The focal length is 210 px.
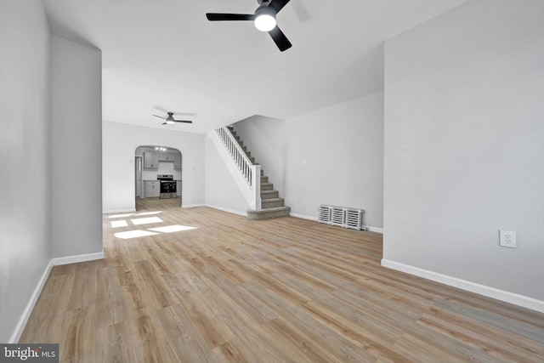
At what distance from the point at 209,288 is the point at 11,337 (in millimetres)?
1158

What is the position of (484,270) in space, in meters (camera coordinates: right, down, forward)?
(1.84, 0.77, 1.85)

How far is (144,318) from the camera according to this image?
1.50 metres

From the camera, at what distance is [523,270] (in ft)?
5.54

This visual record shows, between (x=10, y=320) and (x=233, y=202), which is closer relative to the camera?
(x=10, y=320)

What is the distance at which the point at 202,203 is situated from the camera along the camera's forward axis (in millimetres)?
7926

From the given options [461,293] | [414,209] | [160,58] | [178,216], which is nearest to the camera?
[461,293]

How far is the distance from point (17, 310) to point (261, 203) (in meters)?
4.37

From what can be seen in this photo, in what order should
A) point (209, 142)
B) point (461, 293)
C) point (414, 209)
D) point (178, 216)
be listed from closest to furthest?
point (461, 293)
point (414, 209)
point (178, 216)
point (209, 142)

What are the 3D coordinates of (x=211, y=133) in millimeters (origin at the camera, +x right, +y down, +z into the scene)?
(-2099, -1644, 7410)

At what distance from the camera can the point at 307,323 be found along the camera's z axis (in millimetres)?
1462

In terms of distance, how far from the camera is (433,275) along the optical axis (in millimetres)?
2105

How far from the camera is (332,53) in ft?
9.15

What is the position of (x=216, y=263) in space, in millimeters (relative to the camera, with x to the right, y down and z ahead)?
(-656, 961, 2527)

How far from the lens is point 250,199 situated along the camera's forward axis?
5.56 m

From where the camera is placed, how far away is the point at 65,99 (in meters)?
2.48

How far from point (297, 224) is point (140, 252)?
9.71 feet

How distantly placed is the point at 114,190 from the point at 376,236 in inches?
273

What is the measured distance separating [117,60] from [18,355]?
3.26 m

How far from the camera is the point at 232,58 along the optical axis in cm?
290

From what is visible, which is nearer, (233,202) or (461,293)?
(461,293)

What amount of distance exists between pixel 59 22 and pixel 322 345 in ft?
12.3

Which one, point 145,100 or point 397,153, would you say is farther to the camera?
point 145,100
